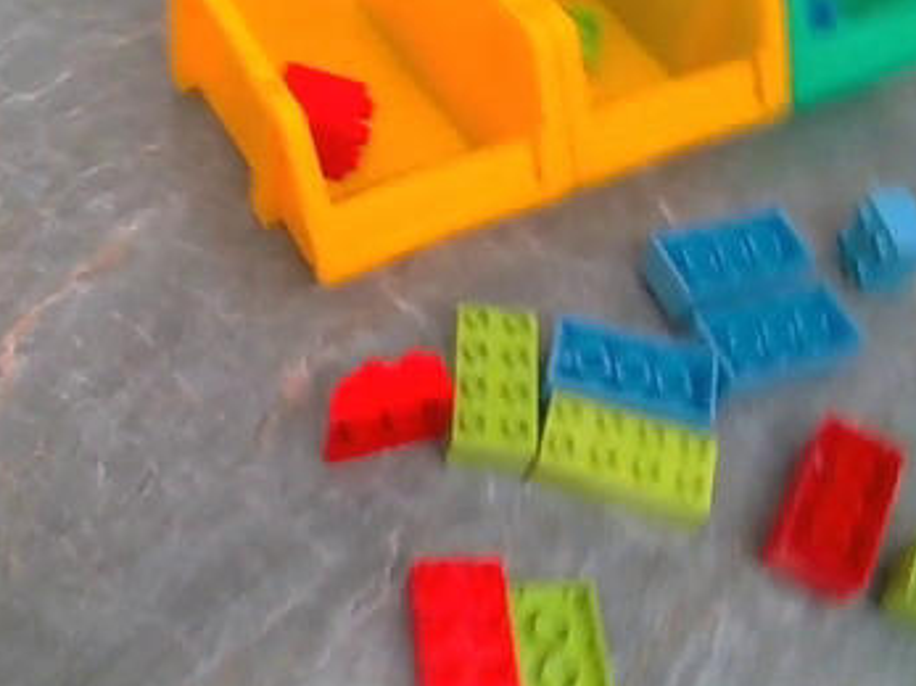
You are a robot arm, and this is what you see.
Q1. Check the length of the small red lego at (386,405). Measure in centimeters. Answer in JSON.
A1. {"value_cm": 4.8}

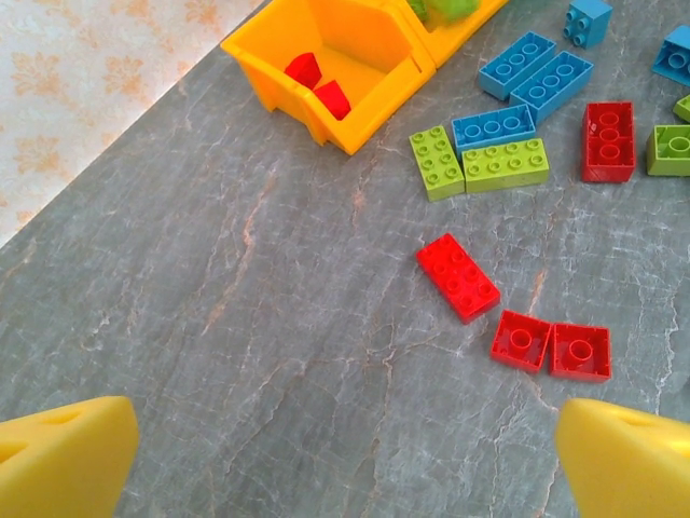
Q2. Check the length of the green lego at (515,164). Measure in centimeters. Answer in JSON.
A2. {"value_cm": 6.3}

